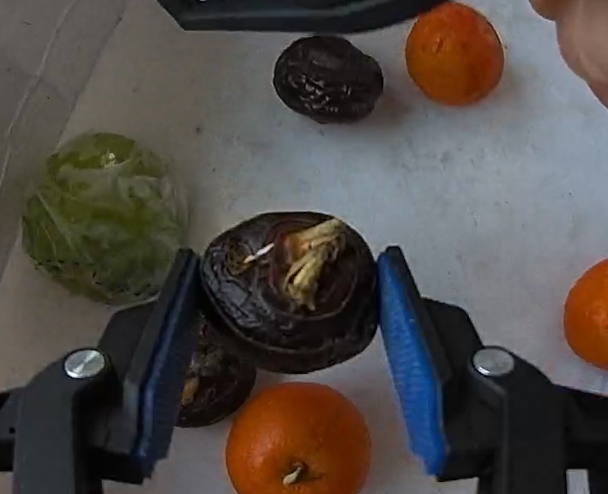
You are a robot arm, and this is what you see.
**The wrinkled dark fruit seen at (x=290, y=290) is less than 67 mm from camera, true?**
no

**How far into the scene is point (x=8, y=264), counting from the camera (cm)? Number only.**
18

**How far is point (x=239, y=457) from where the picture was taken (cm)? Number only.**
14

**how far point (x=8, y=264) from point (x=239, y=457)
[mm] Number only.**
111

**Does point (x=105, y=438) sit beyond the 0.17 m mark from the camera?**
no

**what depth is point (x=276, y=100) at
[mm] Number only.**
194

